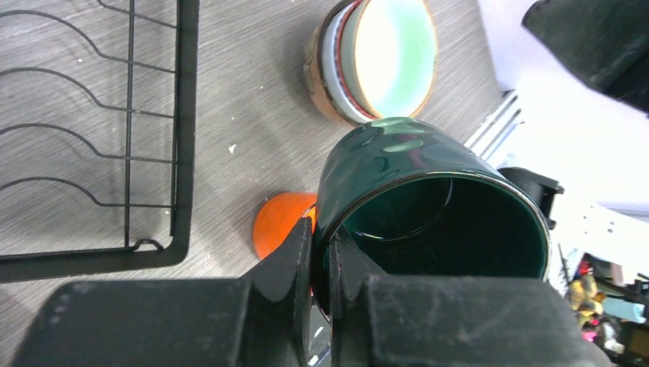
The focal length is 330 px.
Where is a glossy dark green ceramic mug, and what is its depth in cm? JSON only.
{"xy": [438, 218], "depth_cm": 18.2}
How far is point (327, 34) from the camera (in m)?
0.29
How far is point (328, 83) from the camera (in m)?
0.30
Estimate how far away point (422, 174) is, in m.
0.10
